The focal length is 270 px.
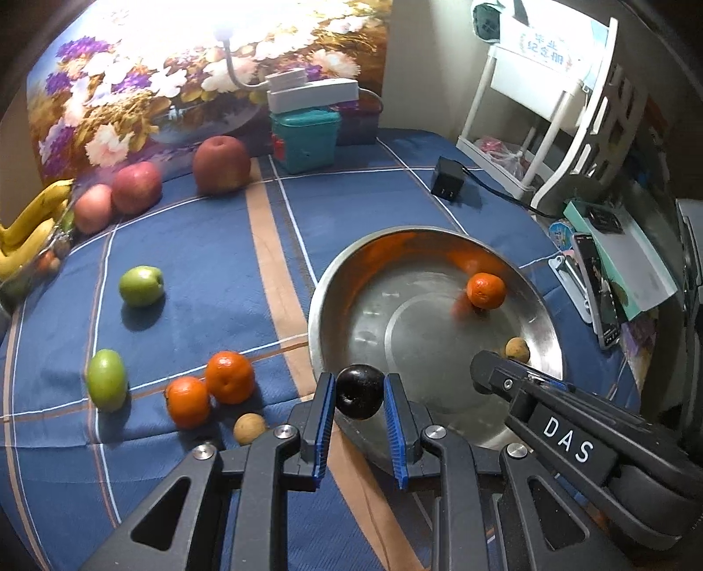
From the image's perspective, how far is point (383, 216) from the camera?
0.29 m

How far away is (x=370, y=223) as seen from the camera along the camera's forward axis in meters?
0.28

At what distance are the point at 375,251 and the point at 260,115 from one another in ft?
0.92

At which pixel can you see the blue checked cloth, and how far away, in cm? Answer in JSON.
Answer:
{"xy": [197, 245], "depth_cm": 23.6}

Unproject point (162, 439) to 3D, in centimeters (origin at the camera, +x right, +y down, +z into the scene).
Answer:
(-14.3, 9.6, 14.4)

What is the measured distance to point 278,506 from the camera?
51mm

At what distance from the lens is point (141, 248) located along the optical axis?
0.740 ft

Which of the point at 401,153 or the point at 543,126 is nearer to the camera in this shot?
the point at 401,153

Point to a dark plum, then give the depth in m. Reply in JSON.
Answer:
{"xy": [360, 392], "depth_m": 0.116}

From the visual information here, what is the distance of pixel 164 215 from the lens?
255 mm

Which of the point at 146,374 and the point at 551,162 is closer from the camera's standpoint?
the point at 146,374

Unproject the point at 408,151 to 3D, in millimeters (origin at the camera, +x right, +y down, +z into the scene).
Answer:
(91, -274, 405)

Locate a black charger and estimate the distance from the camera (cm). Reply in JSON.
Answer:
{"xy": [447, 177], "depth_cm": 31.1}

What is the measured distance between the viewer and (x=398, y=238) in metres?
0.24

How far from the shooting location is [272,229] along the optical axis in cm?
25.9

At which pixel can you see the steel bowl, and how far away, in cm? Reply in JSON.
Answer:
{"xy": [334, 280], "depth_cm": 20.2}

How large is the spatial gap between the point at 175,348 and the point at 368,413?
16.5 cm

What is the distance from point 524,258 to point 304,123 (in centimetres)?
32.7

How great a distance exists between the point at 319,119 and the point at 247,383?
0.30 m

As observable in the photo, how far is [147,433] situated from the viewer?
0.468 ft

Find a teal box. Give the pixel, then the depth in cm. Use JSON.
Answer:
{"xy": [306, 139], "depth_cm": 28.2}

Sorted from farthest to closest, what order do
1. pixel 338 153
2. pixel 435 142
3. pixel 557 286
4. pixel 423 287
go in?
pixel 435 142, pixel 338 153, pixel 557 286, pixel 423 287

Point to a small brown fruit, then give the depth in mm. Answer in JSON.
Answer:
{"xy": [248, 428], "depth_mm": 146}
